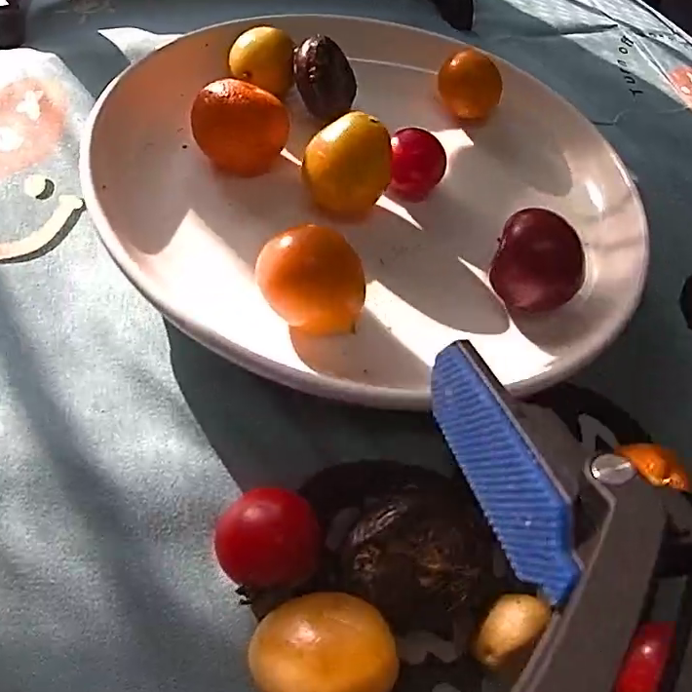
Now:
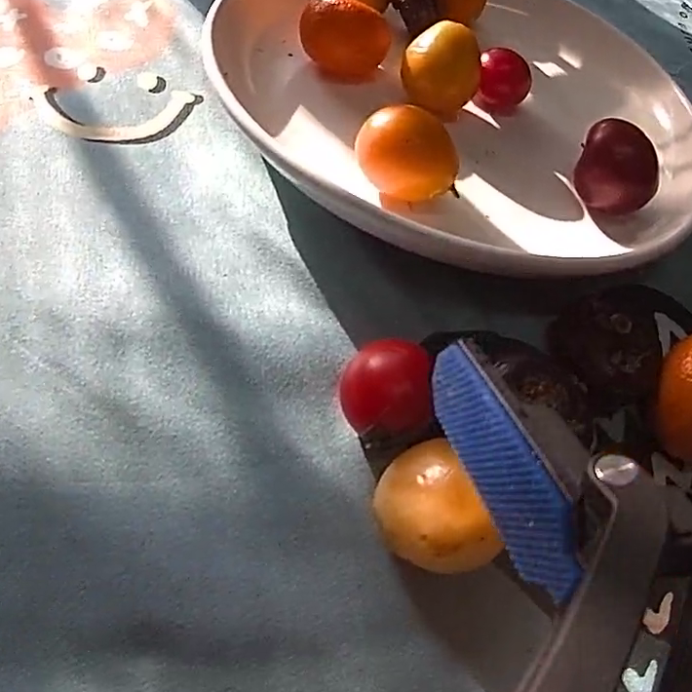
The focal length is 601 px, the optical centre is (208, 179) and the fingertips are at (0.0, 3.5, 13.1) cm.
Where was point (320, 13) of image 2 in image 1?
[209, 106]
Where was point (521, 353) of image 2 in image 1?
[418, 489]
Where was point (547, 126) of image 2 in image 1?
[465, 207]
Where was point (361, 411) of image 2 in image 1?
[235, 565]
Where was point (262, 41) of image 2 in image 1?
[154, 133]
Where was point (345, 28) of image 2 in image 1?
[237, 122]
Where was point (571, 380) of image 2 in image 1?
[469, 518]
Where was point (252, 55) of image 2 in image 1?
[141, 152]
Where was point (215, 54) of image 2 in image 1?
[92, 163]
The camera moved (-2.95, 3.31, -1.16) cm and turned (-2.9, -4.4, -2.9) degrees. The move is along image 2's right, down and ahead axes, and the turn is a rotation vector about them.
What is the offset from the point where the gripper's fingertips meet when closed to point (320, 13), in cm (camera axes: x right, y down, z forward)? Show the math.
In image 1: (209, 106)
Lens distortion: too large to triangulate
Estimated depth: about 26.5 cm
Right of the camera: about 5.1 cm
Down from the camera: about -7.6 cm
Offset = (right, down, depth) - fingertips = (5.1, -7.6, 26.5) - (0.0, 3.5, 13.1) = (5.1, -11.1, 13.4) cm
Would the fingertips close on that exact spot? no
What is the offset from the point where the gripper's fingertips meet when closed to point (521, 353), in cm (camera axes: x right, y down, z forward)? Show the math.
In image 1: (418, 489)
Lens distortion: too large to triangulate
Estimated depth: about 15.7 cm
Right of the camera: about 9.4 cm
Down from the camera: about 5.2 cm
Offset = (right, down, depth) - fingertips = (9.4, 5.2, 15.7) - (0.0, 3.5, 13.1) = (9.4, 1.7, 2.6) cm
Would the fingertips close on that exact spot? no
